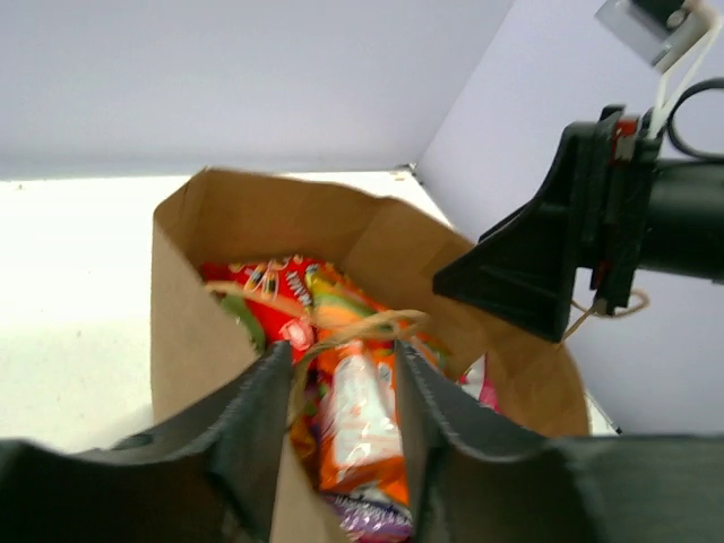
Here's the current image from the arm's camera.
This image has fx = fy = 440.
When the twisted handle at (362,326) and the surface at (113,119) are compared by camera distance, the farther is the surface at (113,119).
When the surface at (526,143) and the surface at (458,249) are compared by camera distance, the farther is the surface at (526,143).
When the surface at (389,460) and the surface at (404,205) are compared by camera distance, the farther is the surface at (404,205).
When the surface at (44,316) and the surface at (312,20) are compared by camera distance, the farther is the surface at (312,20).
Measured in 3D, the distance from the surface at (113,119) to the twisted handle at (362,326) is 20.1 inches.
